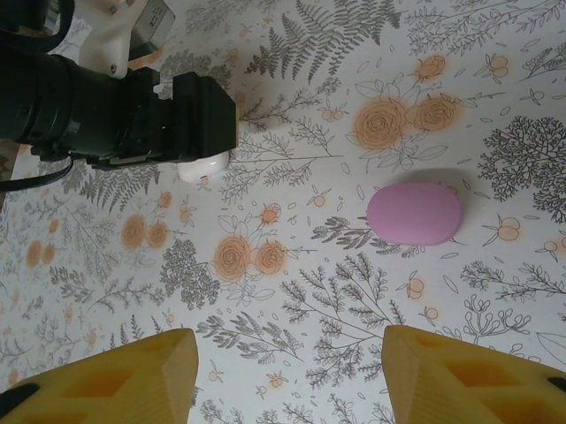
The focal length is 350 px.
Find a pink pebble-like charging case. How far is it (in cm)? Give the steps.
Position in the image: (413, 214)
Opposite edges: (367, 213), (461, 213)
Size in pixels = 461 - 367 = 94 px
Physical size ≈ 5.8 cm
Depth = focal length * physical size / size in pixels = 350 * 5.8 / 94 = 21.6 cm
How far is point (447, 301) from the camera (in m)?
0.225
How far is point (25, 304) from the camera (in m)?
0.477
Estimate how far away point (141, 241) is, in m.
0.385
